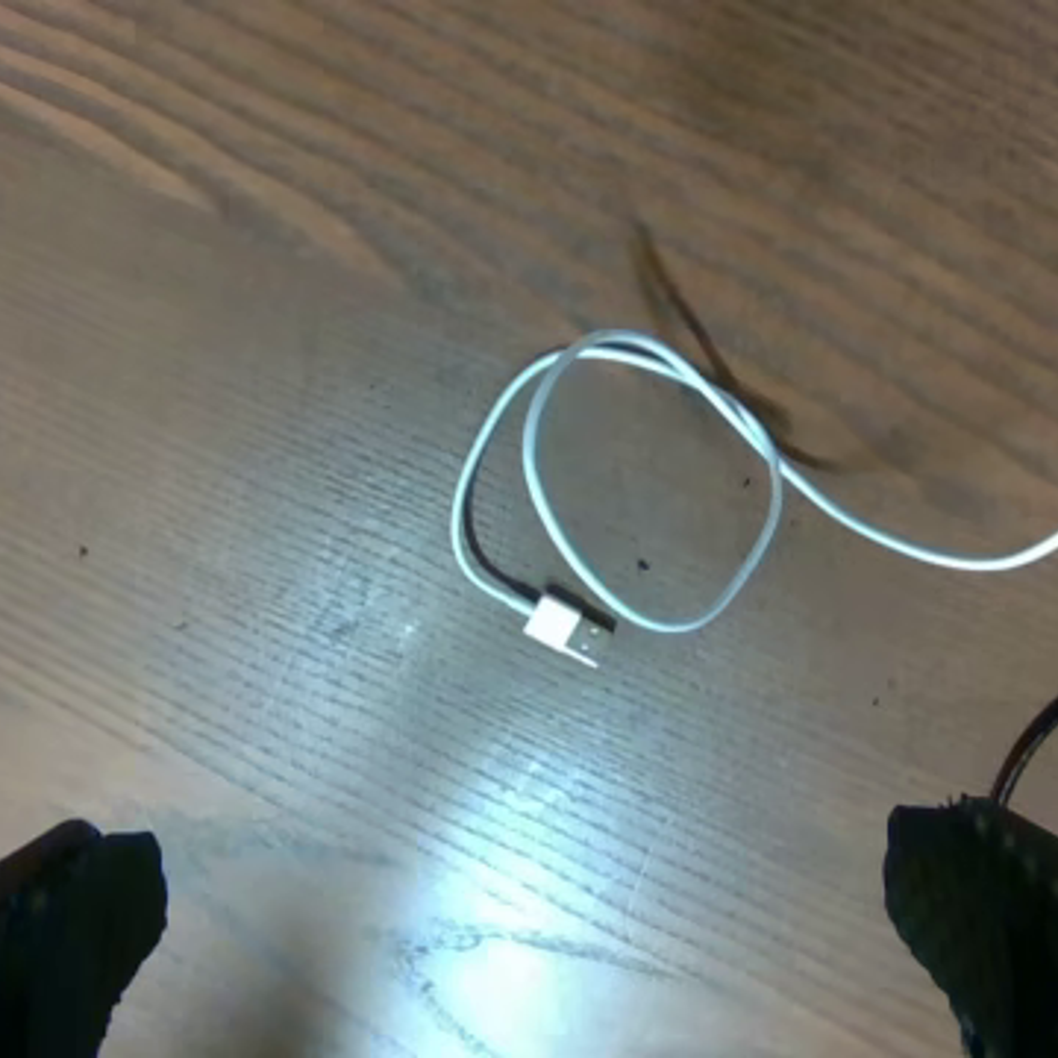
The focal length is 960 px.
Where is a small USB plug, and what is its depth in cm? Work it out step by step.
Position in the image: (559, 627)
Edge pixels: (536, 611), (600, 648)
Apparent size = sqrt((600 - 536)**2 + (648 - 611)**2) = 74 px
Actual size ~ 2.4 cm
Distance from the camera = focal length * actual size / apparent size = 960 * 2.4 / 74 = 31.1 cm
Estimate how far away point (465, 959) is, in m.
0.34
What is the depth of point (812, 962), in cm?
31.8
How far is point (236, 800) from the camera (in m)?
0.33
